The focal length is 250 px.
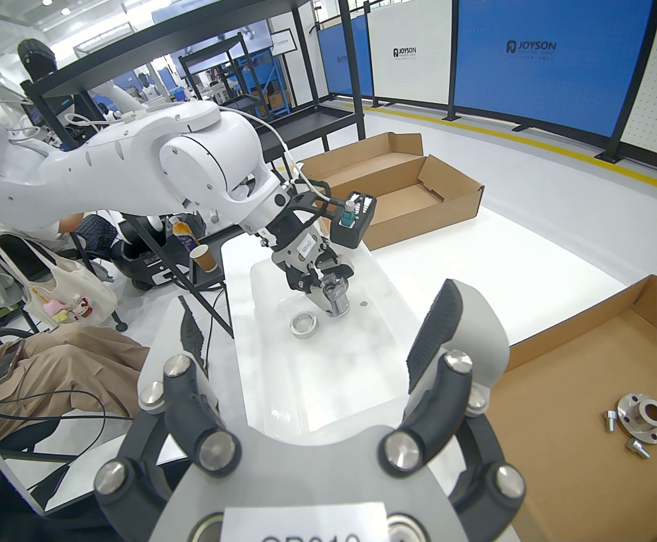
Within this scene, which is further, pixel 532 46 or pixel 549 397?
pixel 532 46

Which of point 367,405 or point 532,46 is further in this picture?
point 532,46

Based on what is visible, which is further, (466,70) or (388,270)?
(466,70)

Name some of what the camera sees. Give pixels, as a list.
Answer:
- metal ring (303, 323)

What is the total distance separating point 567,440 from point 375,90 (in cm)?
381.5

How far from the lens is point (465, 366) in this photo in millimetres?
70

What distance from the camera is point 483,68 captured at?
1881 millimetres

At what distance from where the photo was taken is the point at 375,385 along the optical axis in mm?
324

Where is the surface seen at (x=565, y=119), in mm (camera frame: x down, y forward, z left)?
(-1009, 1522, -1680)

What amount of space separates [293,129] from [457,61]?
2.19 metres

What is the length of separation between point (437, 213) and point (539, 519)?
17.63 inches

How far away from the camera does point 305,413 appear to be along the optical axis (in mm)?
323

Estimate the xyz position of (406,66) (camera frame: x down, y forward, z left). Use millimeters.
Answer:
(-2165, 2539, -922)

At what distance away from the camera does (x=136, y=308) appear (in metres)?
1.57

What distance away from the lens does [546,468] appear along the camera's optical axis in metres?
0.22

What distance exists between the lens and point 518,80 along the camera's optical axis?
1693mm

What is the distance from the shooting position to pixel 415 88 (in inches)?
101.36

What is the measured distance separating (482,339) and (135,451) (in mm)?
108
